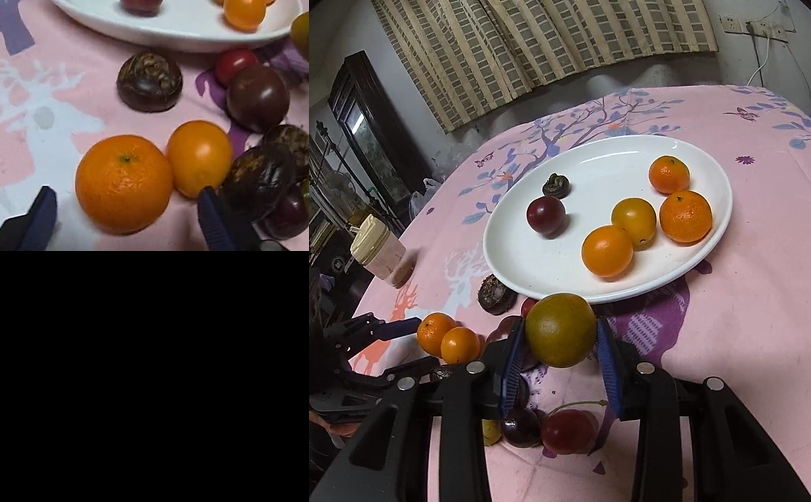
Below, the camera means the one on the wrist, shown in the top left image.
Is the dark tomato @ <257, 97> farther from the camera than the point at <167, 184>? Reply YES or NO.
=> YES
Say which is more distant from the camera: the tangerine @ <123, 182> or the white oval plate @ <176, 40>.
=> white oval plate
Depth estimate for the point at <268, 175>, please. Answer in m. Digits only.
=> 0.116
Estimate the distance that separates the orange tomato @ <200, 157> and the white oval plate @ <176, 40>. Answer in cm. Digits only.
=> 8.3
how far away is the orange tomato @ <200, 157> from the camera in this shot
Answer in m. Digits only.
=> 0.131
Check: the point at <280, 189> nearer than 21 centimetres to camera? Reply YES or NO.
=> YES
